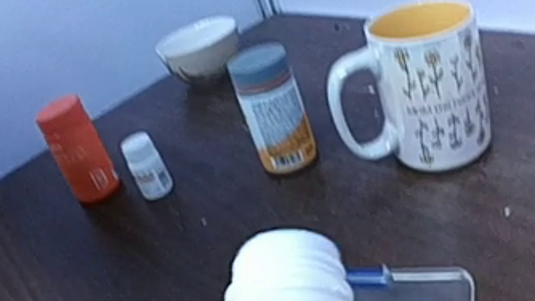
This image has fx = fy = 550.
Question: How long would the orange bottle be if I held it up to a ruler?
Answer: around 11.3 cm

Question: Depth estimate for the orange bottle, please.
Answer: around 51.3 cm

